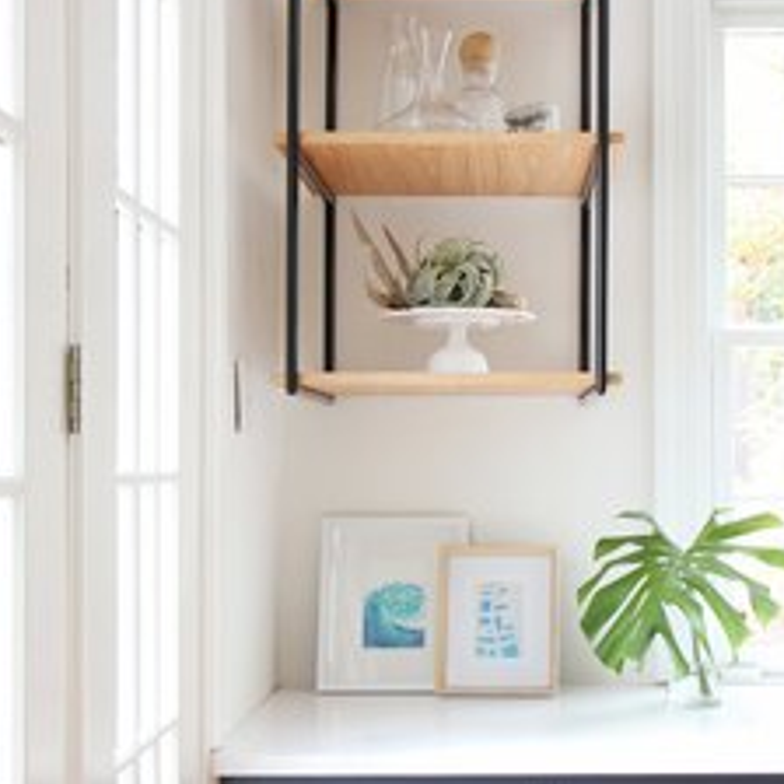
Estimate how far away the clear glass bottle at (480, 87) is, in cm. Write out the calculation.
Endpoints: (480, 30), (480, 130)
Actual size ≈ 18.2 cm
Size in pixels = 130 - 30 = 100 px
Focal length ≈ 1460 px
Distance from the camera = focal length × actual size / size in pixels = 1460 × 18.2 / 100 = 265.7 cm
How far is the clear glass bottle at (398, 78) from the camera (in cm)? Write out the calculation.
Endpoints: (403, 16), (397, 128)
Actual size ≈ 20.0 cm
Size in pixels = √((403 - 397)² + (128 - 16)²) = 112 px
Distance from the camera = focal length × actual size / size in pixels = 1460 × 20.0 / 112 = 260.7 cm
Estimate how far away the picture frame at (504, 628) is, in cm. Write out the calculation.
Endpoints: (496, 544), (496, 696)
Actual size ≈ 29.5 cm
Size in pixels = 696 - 544 = 152 px
Distance from the camera = focal length × actual size / size in pixels = 1460 × 29.5 / 152 = 283.4 cm
